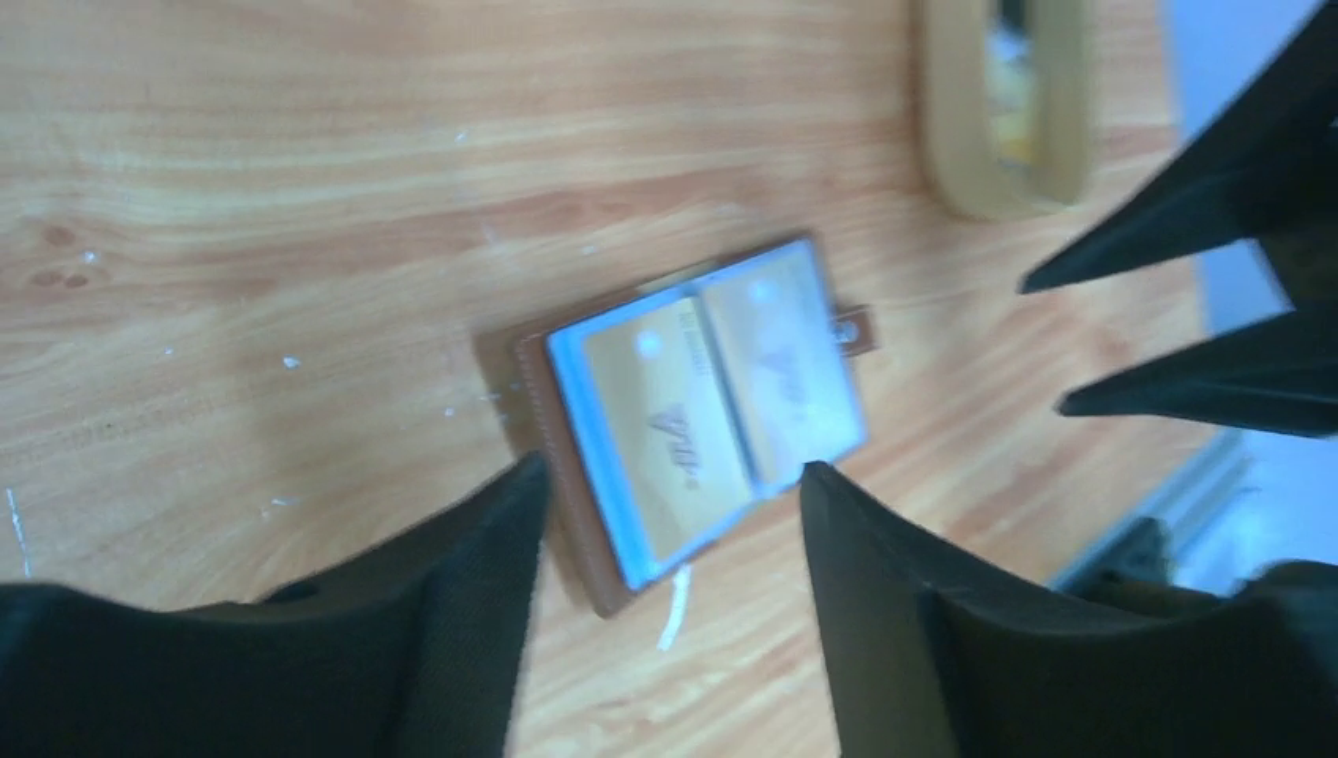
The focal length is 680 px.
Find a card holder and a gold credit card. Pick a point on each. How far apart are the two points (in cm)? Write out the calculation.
Card holder: at (690, 386), depth ≈ 25.5 cm
Gold credit card: at (647, 356), depth ≈ 24.4 cm
Offset in the image plane ≈ 1.9 cm
Depth offset = 25.5 - 24.4 = 1.1 cm
Straight-line distance = sqrt(offset in the image plane^2 + depth offset^2) = sqrt(1.9^2 + 1.1^2) = 2.2 cm
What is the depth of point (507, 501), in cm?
11.4
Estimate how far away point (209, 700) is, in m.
0.046
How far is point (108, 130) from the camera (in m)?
0.173
